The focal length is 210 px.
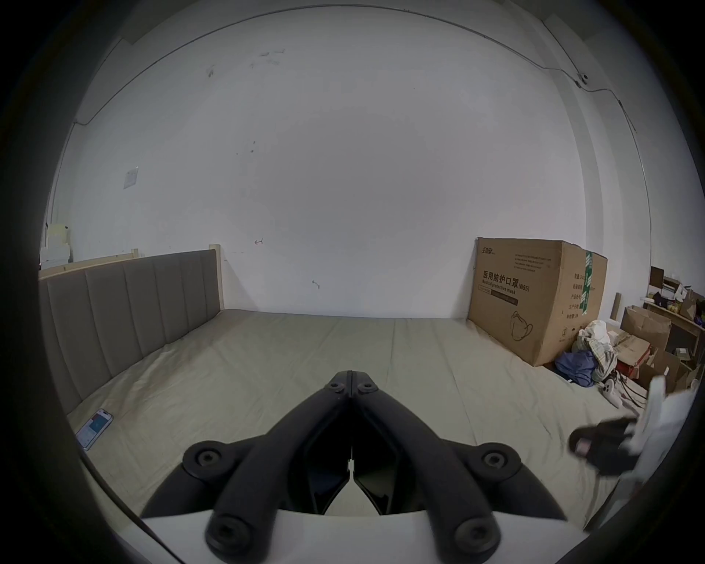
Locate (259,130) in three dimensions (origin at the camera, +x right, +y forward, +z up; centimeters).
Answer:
(-55.0, 93.6, 89.8)

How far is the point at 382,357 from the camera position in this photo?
0.709 meters

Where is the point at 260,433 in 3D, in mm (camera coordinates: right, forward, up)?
(-199, 341, -322)

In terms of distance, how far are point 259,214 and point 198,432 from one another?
3.422 feet

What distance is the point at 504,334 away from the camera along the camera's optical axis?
799mm

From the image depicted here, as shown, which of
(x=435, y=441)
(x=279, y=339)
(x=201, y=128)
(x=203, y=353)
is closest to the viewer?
(x=435, y=441)

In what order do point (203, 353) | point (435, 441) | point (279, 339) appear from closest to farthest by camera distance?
point (435, 441) < point (203, 353) < point (279, 339)

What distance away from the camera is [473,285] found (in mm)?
1127

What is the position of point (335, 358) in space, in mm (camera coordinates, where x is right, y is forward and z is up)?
(-60, 689, -262)

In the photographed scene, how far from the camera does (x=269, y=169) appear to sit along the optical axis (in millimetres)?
990

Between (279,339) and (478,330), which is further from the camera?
(478,330)

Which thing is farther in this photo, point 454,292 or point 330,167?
point 454,292

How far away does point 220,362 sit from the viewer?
1.877ft

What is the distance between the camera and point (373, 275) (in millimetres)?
1119

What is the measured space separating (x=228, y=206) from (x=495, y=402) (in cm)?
148.5

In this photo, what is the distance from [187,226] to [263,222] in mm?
566

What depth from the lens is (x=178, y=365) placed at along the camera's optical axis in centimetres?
49.5

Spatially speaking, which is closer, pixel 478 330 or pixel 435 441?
pixel 435 441

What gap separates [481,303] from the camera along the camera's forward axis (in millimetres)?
1033

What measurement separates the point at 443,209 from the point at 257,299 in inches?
46.41

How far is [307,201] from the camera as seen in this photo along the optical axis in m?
1.035

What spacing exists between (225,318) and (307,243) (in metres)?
0.598

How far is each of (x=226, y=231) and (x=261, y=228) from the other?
23.6 cm
